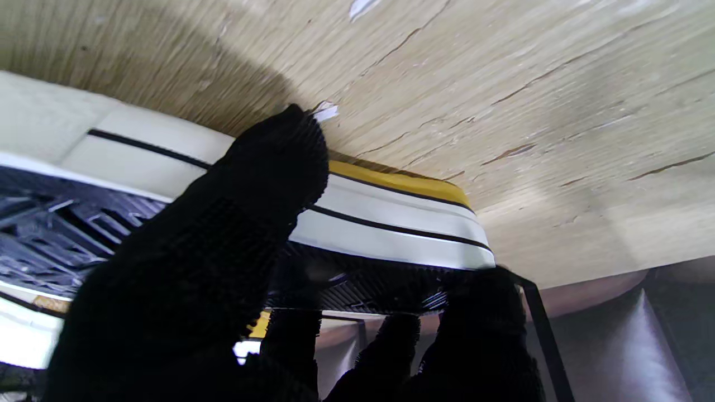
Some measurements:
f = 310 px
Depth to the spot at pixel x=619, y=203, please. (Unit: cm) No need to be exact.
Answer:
Somewhere near 16 centimetres.
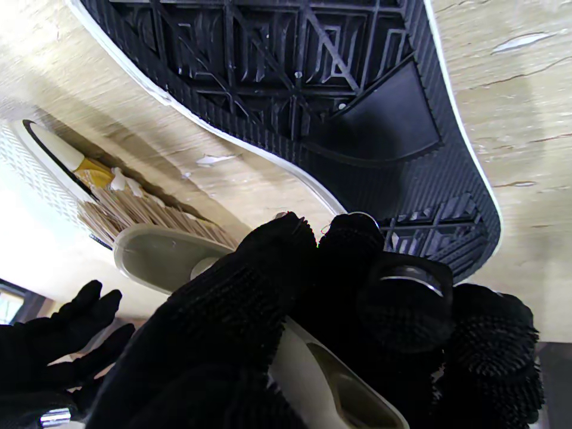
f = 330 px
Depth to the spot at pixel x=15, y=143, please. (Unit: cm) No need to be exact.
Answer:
Somewhere near 20 centimetres.
